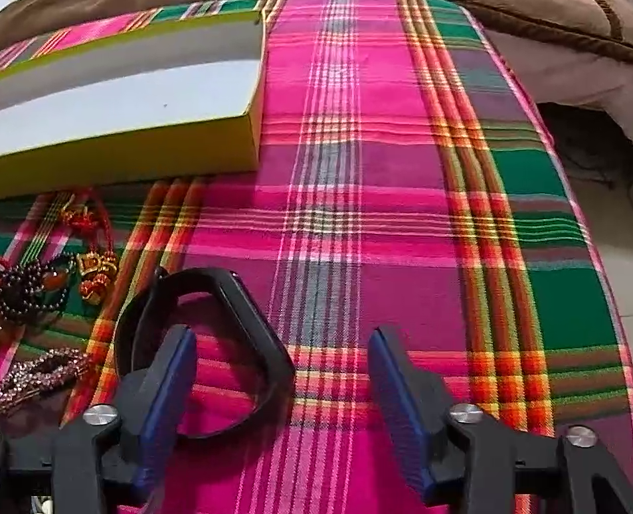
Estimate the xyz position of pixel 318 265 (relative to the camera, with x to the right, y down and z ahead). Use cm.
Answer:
(0.1, 0.4, 16.1)

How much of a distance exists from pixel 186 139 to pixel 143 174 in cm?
3.4

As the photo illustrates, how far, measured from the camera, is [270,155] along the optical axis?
0.662 feet

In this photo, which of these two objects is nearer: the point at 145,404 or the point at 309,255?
the point at 145,404

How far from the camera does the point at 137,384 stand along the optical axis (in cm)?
8.6

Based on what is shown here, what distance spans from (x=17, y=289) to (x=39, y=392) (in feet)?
0.15

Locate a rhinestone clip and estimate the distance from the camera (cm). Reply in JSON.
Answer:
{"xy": [42, 374], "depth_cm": 12.3}

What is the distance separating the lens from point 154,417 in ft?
0.25

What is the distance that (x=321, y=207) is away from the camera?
17.9 cm

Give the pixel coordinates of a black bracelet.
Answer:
[254, 318]

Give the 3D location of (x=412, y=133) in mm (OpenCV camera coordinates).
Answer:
(52, -65, 208)

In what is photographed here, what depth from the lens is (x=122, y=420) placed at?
7.3 cm

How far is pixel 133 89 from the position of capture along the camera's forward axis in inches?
10.07

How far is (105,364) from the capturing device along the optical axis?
136 mm

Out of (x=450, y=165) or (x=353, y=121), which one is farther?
(x=353, y=121)

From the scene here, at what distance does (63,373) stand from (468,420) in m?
0.13

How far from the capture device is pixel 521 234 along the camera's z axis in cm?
16.5

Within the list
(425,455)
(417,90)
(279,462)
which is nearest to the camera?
(425,455)

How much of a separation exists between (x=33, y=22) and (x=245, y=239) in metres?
0.86
